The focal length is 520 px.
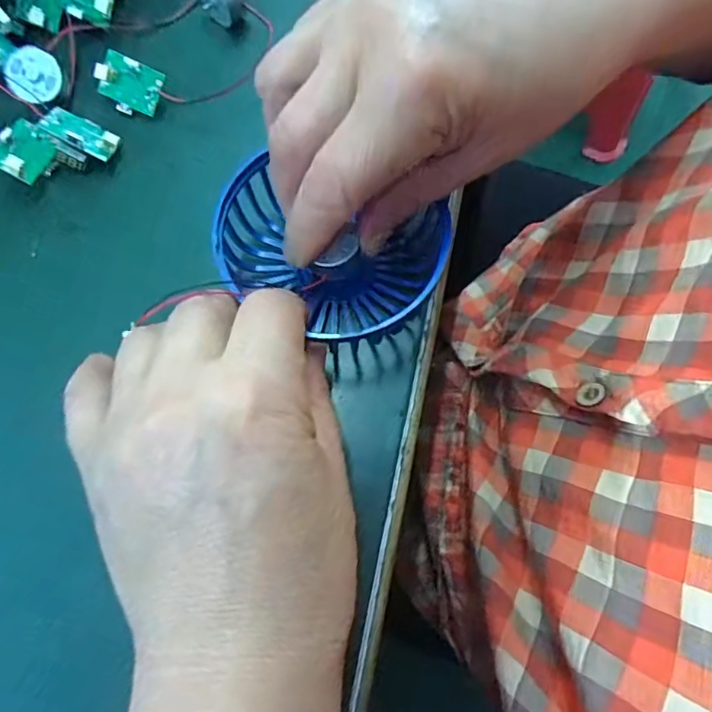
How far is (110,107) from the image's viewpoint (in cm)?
25.4

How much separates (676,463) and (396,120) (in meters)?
0.16

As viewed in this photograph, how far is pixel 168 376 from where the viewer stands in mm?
148

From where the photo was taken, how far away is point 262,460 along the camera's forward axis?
134 millimetres

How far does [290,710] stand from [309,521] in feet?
0.15

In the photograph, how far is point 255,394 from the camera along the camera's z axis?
0.456 feet

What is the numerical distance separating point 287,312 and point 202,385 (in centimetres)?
3.9

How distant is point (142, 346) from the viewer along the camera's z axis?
0.16 metres

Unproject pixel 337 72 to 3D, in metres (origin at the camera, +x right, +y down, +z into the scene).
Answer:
(-0.006, -0.086, 0.160)

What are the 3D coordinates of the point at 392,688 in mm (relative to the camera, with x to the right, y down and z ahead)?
(34, 305, 480)

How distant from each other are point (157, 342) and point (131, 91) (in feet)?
0.51

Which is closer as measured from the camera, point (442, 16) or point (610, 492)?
point (442, 16)

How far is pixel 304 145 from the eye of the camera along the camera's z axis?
170 millimetres

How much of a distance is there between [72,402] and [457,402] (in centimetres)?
24.1

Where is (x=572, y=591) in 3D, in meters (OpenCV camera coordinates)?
(0.084, 0.092, 0.204)

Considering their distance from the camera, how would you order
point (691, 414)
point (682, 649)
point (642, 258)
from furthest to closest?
point (642, 258) > point (691, 414) > point (682, 649)

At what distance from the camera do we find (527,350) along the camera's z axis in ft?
0.90

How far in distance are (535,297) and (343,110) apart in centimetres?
18.6

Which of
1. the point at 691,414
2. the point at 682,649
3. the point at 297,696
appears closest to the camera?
the point at 297,696

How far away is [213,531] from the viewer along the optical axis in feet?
0.44

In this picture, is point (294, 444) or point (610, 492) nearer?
point (294, 444)

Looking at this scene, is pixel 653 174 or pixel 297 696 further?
pixel 653 174

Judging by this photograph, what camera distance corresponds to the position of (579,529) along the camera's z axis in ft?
0.71
